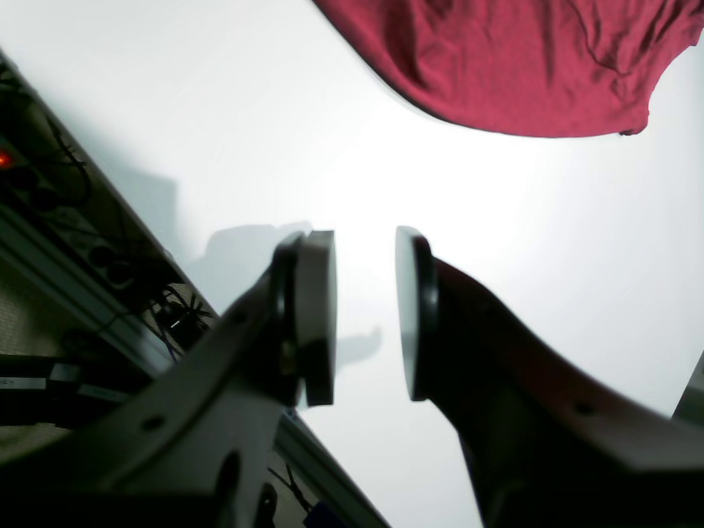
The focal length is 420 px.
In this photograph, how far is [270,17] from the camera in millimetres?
163

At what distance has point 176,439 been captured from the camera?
0.053 m

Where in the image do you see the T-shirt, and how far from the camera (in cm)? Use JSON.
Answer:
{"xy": [522, 57], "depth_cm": 25.4}

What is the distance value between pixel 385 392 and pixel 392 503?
0.237 ft

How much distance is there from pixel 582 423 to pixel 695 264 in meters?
0.636

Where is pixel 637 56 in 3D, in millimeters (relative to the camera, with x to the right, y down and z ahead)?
(228, -166, 328)

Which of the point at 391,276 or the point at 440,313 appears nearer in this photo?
the point at 440,313

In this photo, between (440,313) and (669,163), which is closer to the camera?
(440,313)

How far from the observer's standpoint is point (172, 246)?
0.521ft

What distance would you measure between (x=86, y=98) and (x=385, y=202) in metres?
0.131

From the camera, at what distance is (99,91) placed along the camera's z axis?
5.39 inches

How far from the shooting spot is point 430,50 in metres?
0.210

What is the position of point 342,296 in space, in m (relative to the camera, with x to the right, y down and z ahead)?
(-0.004, 0.016, 0.208)

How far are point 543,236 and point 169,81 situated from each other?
0.855 ft

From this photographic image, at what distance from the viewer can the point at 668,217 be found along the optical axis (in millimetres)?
441

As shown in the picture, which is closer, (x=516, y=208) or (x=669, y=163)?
(x=516, y=208)

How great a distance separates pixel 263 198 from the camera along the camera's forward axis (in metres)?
0.175

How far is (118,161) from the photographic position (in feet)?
0.470
